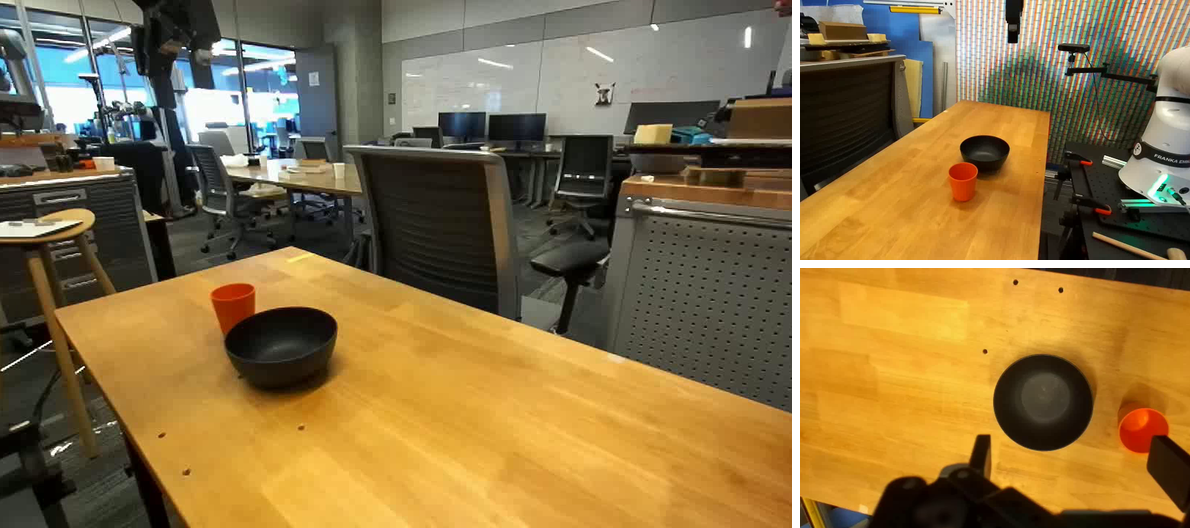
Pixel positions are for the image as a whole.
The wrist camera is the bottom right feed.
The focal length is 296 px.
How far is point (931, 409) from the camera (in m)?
0.629
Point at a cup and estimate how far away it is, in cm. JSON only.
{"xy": [1138, 426], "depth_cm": 55.0}
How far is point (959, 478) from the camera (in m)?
0.112
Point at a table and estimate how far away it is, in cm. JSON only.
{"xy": [898, 389], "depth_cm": 63.0}
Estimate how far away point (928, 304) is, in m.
0.565
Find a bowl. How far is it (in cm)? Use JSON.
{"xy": [1042, 399], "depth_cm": 57.2}
